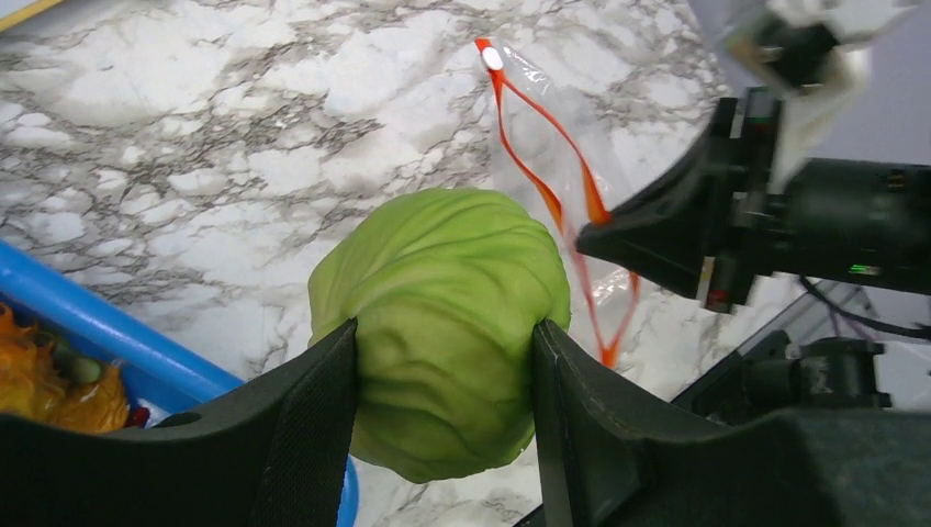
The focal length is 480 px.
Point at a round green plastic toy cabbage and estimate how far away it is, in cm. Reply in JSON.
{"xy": [444, 273], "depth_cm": 13.1}
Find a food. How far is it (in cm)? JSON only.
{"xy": [59, 389], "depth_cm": 25.1}
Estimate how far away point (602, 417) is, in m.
0.074
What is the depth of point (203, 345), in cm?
34.3
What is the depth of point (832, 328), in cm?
66.1
